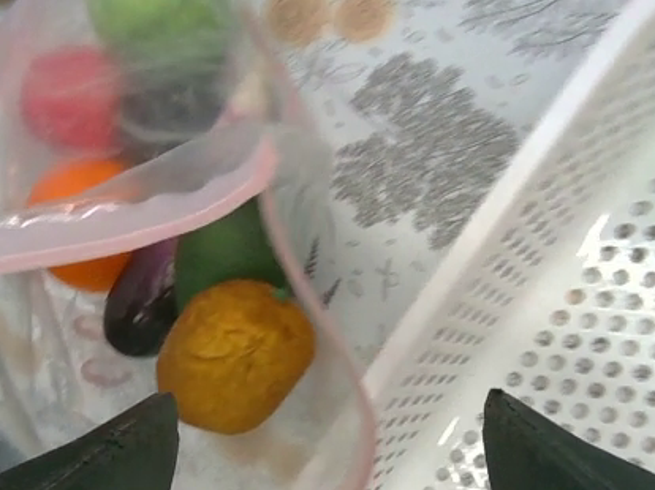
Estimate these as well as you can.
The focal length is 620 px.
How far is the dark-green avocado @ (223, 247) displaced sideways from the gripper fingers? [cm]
My estimate is 4.9cm left.
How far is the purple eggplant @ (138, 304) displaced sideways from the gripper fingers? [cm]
My estimate is 9.9cm left.
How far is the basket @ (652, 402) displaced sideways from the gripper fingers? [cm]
My estimate is 14.2cm right.
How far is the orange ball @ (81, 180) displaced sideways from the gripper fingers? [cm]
My estimate is 13.6cm left.
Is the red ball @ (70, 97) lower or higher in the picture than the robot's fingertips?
The red ball @ (70, 97) is higher in the picture.
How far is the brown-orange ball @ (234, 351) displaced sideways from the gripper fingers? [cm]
My estimate is 3.7cm left.
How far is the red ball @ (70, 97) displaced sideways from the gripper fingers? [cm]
My estimate is 14.4cm left.
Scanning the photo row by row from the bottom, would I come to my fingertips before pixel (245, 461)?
No.
